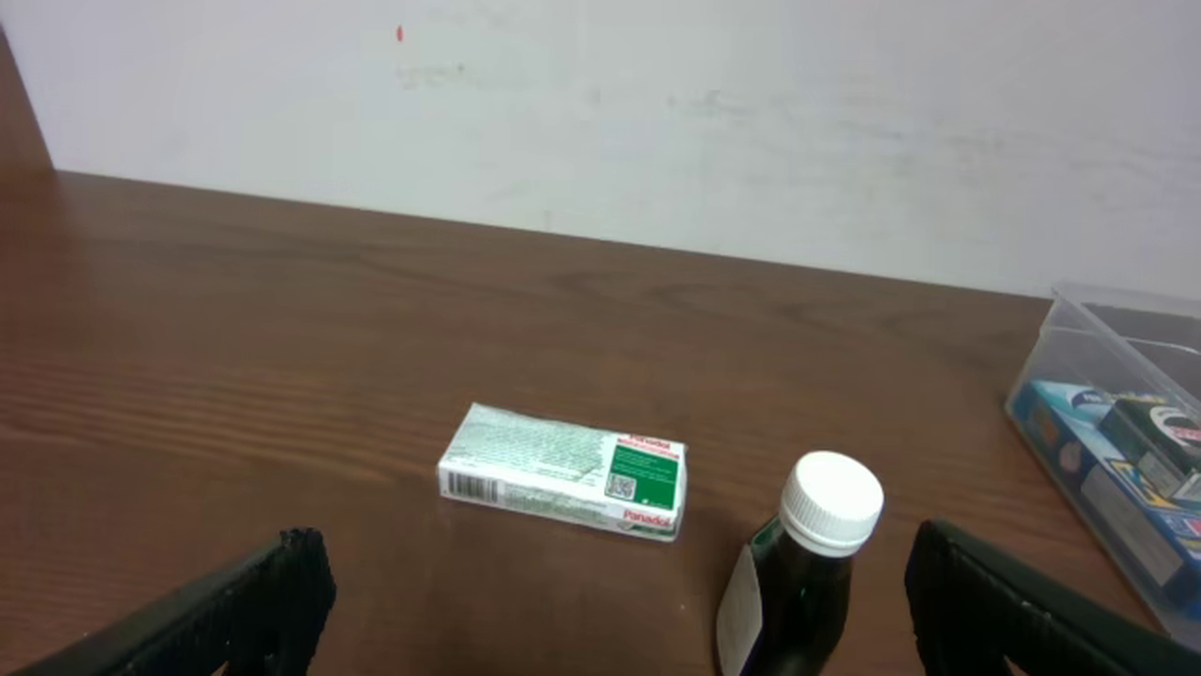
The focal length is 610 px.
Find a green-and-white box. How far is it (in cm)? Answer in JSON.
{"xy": [569, 472], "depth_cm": 30.4}
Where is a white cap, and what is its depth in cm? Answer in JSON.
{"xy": [832, 504], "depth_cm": 19.3}
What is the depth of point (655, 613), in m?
0.272
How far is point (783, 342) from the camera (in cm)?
49.3
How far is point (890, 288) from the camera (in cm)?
60.9
